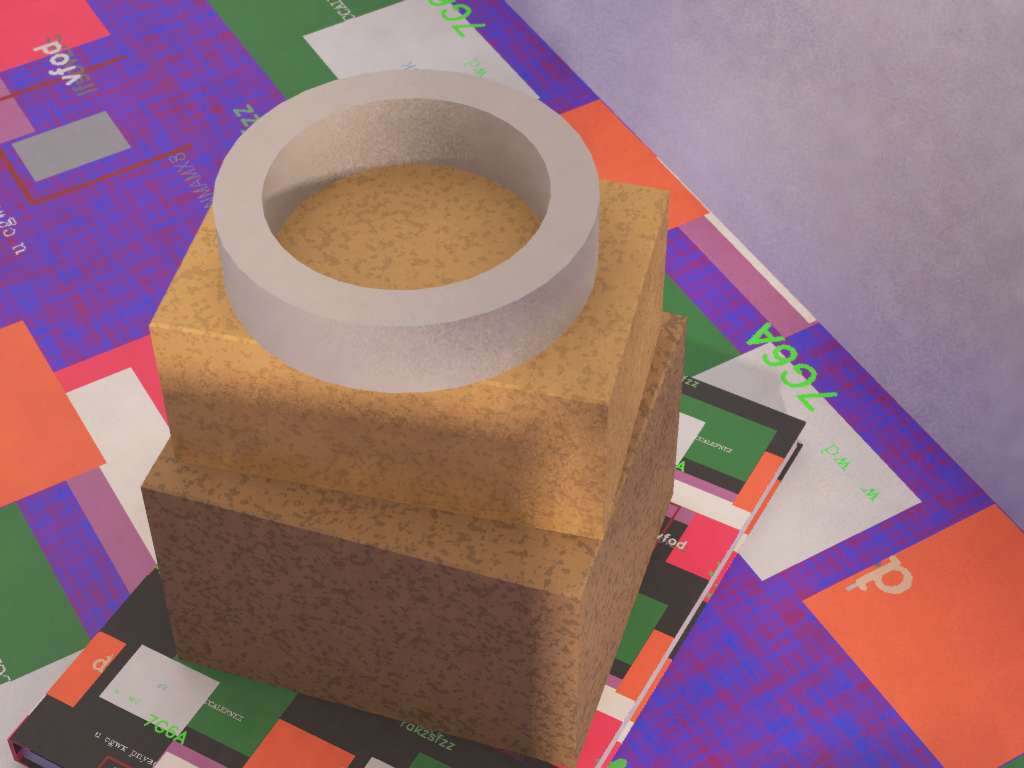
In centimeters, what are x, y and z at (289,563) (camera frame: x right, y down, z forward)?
(-6.3, 5.1, 56.6)

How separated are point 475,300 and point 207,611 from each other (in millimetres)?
157

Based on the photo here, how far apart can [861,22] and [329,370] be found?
9.32 inches

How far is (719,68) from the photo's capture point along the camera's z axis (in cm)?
73.5

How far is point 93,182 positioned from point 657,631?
12.36 inches

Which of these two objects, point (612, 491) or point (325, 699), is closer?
point (612, 491)

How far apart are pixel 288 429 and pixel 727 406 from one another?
20.3cm

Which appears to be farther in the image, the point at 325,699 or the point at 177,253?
the point at 177,253

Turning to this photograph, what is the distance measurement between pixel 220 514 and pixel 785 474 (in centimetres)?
22.0

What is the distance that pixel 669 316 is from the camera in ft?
1.989

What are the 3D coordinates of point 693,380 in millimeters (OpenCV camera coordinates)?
(64, -1, 704)

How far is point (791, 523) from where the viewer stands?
0.676 metres

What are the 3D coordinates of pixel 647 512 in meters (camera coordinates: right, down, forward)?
(0.042, 0.040, 0.620)

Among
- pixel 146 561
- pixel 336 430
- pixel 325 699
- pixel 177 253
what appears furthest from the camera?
pixel 177 253

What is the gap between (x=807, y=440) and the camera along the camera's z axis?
0.702m

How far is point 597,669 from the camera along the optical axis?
0.593 metres

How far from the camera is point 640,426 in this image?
1.889ft

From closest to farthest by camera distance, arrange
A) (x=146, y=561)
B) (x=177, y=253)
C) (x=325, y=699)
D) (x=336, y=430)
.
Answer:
(x=336, y=430) → (x=325, y=699) → (x=146, y=561) → (x=177, y=253)

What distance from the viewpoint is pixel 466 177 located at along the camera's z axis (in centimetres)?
56.6

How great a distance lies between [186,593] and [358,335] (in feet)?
0.451

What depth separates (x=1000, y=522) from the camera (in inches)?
26.61

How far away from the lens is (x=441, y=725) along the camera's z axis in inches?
23.70
